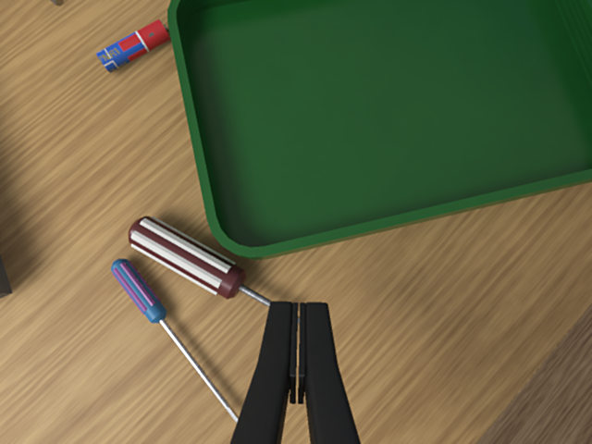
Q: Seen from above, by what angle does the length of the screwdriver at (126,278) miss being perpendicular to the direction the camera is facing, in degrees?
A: 50
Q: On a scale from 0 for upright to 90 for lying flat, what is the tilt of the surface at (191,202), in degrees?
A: 90
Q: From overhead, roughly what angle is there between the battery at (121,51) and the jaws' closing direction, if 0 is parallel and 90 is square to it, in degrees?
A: 35
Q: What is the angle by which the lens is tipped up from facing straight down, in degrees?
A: 10
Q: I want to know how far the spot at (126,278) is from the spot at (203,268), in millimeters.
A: 50
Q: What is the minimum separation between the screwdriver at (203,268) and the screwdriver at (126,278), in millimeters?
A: 10
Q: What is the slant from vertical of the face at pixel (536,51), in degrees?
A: 90
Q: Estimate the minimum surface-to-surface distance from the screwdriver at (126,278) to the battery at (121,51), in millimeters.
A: 132
